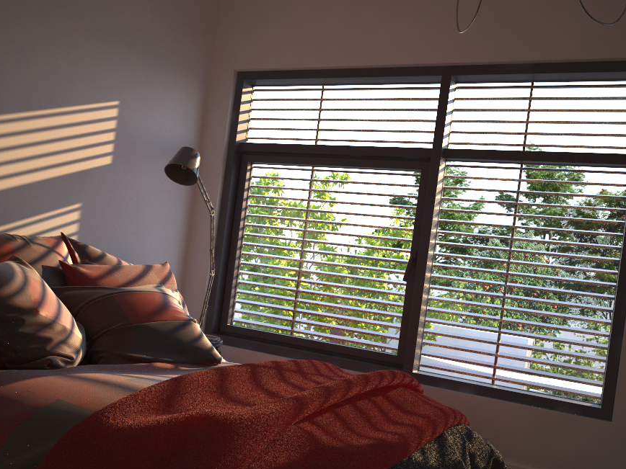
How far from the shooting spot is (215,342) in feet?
13.0

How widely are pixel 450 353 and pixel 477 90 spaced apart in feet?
5.33

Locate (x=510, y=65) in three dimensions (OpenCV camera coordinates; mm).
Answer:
(1151, -978, 3834)

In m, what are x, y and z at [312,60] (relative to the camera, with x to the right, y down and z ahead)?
(0.00, -1.15, 4.33)

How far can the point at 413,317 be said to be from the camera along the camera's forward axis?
390 cm

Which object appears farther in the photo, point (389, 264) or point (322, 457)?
point (389, 264)

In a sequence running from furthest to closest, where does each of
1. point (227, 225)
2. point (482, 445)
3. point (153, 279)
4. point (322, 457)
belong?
point (227, 225), point (153, 279), point (482, 445), point (322, 457)

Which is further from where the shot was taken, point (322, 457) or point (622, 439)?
point (622, 439)

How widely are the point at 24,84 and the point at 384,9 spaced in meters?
2.21

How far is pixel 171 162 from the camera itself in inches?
139

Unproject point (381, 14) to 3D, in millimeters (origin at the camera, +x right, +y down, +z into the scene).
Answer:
(428, -1386, 4156)

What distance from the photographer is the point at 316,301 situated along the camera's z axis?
4.31 metres

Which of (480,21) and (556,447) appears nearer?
(556,447)

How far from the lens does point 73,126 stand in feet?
11.6

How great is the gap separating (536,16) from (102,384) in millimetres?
3122

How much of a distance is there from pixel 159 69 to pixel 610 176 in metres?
2.79

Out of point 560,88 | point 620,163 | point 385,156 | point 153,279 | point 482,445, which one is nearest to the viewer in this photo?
point 482,445

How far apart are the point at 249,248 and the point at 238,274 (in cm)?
21

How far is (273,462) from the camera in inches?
60.8

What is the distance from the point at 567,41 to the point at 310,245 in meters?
1.96

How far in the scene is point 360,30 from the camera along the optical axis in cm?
420

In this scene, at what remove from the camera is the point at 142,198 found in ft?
13.4

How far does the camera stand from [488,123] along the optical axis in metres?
3.97
